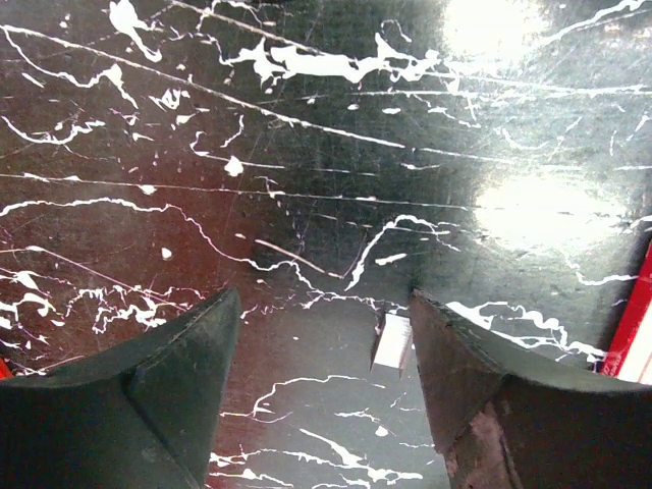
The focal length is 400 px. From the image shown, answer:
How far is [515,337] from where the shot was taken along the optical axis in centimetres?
15.3

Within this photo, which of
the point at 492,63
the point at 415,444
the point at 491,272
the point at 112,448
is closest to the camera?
the point at 112,448

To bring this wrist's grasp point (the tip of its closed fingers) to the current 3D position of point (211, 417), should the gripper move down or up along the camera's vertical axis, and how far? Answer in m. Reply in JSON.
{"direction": "down", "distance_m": 0.032}

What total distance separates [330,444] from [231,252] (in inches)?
4.35

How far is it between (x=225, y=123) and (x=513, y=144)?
94 millimetres

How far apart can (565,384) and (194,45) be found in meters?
0.133

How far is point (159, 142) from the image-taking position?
140mm

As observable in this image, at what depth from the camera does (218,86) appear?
12.9cm

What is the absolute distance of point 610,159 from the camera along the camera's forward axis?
12.1 cm

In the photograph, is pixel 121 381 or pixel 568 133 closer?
pixel 121 381

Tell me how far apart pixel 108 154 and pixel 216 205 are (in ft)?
0.143

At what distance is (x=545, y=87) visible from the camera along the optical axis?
11.5 cm

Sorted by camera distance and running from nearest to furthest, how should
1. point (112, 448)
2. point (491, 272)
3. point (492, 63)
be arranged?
point (112, 448) → point (492, 63) → point (491, 272)

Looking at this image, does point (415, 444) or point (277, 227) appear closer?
point (277, 227)

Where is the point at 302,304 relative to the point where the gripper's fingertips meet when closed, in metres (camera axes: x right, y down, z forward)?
(-0.008, 0.003, 0.012)

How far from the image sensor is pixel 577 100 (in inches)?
4.55

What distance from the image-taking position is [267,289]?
16.1 centimetres

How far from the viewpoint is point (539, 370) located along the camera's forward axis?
0.076 m

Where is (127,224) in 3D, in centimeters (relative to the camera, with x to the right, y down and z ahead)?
(-7.9, -0.9, 15.7)

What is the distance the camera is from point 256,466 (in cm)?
21.1

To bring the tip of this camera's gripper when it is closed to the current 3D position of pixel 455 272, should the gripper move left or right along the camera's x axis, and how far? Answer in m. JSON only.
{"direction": "right", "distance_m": 0.049}

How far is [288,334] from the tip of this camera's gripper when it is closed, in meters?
0.030

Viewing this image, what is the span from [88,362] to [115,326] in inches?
4.40

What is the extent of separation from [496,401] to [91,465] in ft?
0.237

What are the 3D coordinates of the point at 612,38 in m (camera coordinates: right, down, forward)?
(0.078, -0.058, 0.108)

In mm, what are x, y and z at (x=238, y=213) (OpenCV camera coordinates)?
(-33, -13, 148)

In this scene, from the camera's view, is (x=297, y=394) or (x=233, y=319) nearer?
(x=233, y=319)
